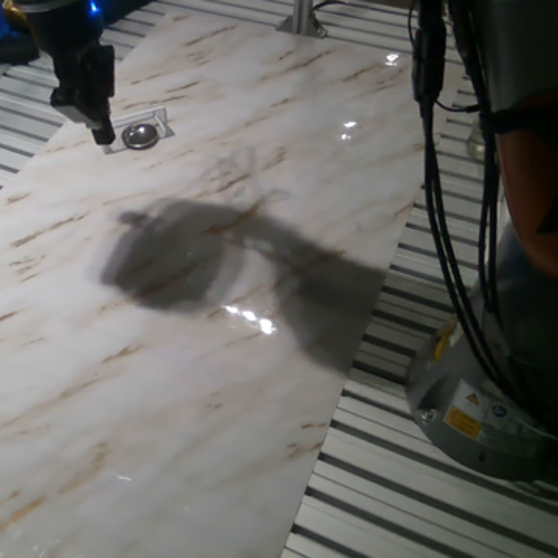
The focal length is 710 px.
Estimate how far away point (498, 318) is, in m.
0.679
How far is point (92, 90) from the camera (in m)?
0.781
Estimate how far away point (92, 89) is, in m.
0.779
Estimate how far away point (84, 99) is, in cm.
79.3
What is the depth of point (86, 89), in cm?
77.8
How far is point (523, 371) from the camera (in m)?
0.676
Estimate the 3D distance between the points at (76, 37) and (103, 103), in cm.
10.2
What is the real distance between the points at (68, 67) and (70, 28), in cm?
4.0
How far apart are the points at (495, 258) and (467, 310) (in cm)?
5.8
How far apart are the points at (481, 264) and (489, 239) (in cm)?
2.7
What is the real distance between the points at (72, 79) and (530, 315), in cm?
51.3
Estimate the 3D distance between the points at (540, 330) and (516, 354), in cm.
3.0
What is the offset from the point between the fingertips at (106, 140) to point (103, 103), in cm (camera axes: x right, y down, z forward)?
0.0, -3.7, -2.9
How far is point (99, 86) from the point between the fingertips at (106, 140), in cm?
6.8
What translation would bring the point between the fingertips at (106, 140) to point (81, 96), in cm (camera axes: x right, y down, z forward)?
-2.1, -3.7, -5.6
